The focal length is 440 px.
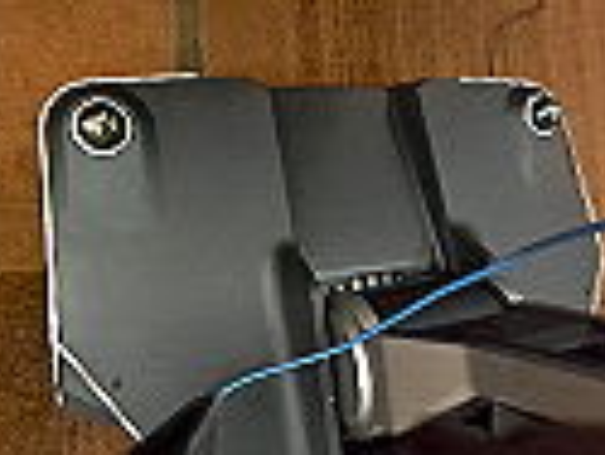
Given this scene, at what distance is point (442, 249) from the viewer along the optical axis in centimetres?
51.5

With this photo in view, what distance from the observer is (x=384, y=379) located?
0.35 metres

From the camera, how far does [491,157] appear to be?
54.9cm

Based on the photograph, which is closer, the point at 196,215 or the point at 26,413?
the point at 196,215

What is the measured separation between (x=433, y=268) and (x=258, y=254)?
21.6 centimetres

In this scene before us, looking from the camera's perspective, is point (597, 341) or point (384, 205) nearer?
point (597, 341)

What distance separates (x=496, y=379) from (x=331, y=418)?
6.96 inches

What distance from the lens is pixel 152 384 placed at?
0.38 meters

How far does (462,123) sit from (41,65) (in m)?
0.60

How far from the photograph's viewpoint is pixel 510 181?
1.813ft

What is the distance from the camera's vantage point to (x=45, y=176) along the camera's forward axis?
38.6 cm

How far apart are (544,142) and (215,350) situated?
0.49m

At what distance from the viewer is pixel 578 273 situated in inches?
22.38

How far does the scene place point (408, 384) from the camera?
33.1 cm

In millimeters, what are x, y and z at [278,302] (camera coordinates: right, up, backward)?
(-23, -71, -416)

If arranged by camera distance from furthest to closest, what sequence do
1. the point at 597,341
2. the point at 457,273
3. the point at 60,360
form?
1. the point at 457,273
2. the point at 60,360
3. the point at 597,341

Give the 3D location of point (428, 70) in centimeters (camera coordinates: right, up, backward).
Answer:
(25.2, 31.7, -89.5)

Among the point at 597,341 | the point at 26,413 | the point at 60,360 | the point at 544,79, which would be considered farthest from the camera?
the point at 544,79

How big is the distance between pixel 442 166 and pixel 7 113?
23.97 inches

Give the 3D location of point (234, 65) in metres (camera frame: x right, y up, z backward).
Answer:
(-0.117, 0.279, -0.749)

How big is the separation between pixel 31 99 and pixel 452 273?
0.63 metres

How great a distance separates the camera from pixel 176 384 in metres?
0.39
